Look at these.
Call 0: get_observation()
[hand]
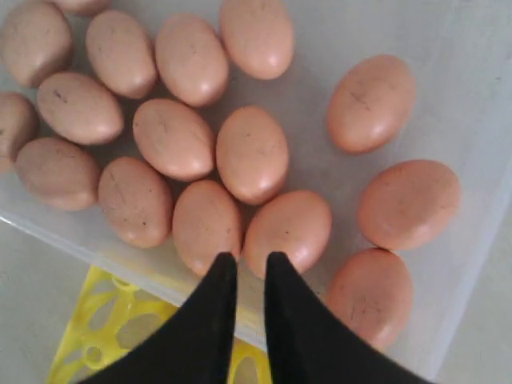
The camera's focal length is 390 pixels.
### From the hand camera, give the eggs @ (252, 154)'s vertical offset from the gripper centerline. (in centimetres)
0.9 cm up.

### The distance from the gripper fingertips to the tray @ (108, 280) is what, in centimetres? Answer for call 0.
Roughly 15.2 cm.

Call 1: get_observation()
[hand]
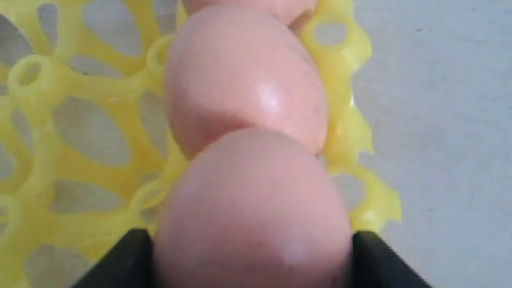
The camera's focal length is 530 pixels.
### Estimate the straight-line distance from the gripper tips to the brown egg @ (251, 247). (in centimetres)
Roughly 3.1 cm.

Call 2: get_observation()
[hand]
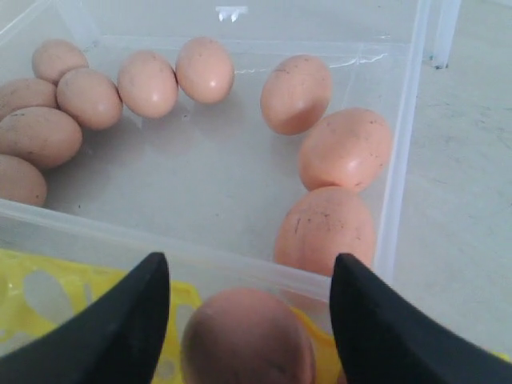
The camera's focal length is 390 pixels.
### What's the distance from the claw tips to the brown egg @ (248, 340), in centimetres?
Roughly 1.7 cm.

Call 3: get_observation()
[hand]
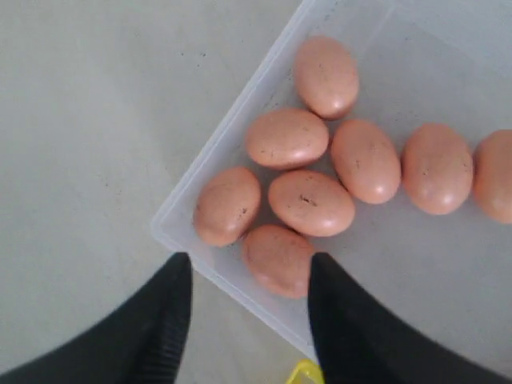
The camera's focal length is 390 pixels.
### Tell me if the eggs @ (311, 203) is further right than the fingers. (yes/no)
Yes.

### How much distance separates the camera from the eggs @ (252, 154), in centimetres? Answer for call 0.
Roughly 20.9 cm.

